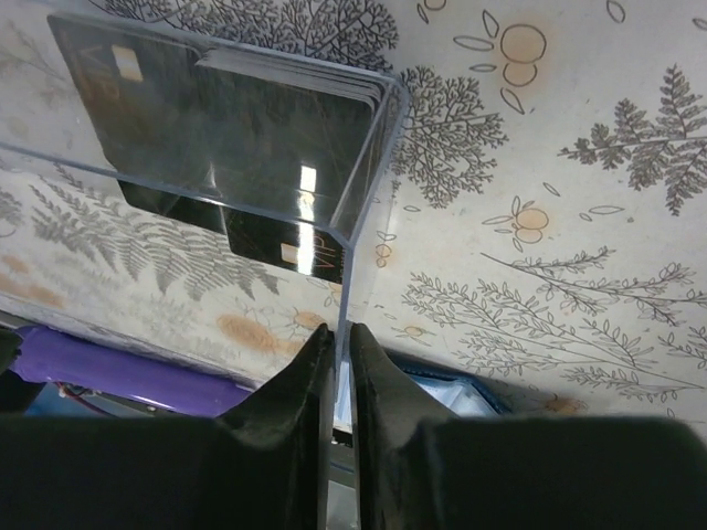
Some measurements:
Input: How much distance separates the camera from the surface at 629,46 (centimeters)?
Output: Maybe 11.3 centimeters.
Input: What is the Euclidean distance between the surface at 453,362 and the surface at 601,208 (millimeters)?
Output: About 123 millimeters apart.
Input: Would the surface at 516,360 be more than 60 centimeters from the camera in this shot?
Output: No
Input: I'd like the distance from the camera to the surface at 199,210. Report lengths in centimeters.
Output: Depth: 21.1 centimeters.
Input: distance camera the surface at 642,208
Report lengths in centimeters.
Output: I'd estimate 14.5 centimeters.
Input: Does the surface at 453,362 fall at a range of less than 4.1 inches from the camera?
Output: No
